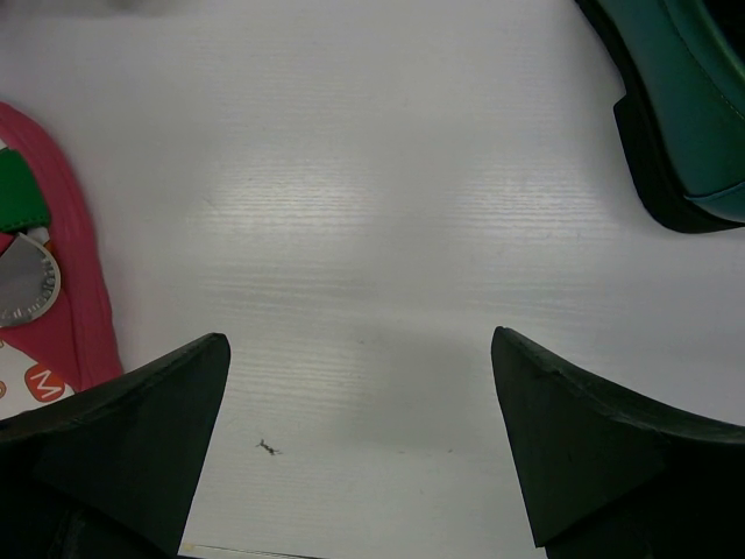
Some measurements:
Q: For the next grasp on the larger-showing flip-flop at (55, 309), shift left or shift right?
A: Left
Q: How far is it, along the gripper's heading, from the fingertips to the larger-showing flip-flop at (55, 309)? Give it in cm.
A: Roughly 6.9 centimeters
